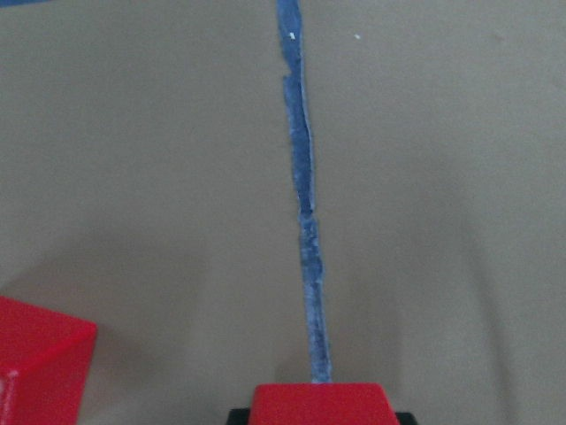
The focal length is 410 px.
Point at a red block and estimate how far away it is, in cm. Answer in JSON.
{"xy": [279, 403], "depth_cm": 14.0}
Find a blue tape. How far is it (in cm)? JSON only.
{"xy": [305, 150], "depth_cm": 16.7}
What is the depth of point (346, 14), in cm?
16.4
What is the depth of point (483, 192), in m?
0.164
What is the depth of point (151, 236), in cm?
17.1
